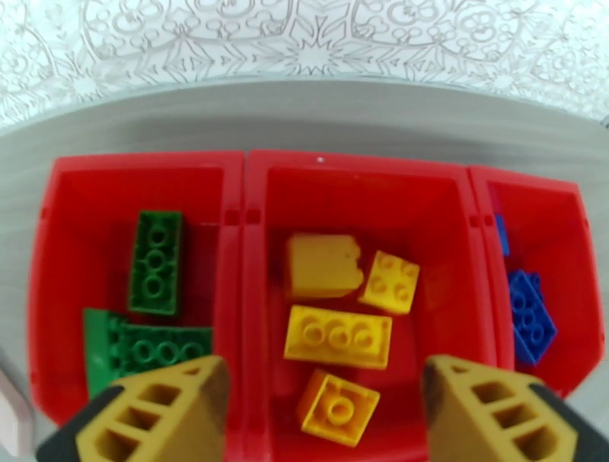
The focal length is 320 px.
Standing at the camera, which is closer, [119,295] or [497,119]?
[119,295]

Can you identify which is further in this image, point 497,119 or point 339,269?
point 497,119

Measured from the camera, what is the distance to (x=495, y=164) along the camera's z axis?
0.273m

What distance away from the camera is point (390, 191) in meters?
0.174

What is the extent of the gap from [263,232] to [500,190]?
0.146 m

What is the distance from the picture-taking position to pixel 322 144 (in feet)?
0.815

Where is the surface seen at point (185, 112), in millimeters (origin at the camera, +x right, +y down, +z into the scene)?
(-113, -93, 242)

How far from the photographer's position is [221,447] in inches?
2.98

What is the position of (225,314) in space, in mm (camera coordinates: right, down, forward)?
(-37, 37, 120)

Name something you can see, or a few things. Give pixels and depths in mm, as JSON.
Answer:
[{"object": "red tray", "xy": [243, 190], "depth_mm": 140}]

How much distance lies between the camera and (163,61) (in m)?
0.241

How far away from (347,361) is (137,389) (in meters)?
0.140

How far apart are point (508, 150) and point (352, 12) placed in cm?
21.0

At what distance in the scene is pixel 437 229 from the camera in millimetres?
182

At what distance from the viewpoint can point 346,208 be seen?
0.192 m

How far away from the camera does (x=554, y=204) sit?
19.0 cm

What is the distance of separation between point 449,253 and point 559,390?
6.42 inches

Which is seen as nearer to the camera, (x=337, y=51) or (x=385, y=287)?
(x=385, y=287)
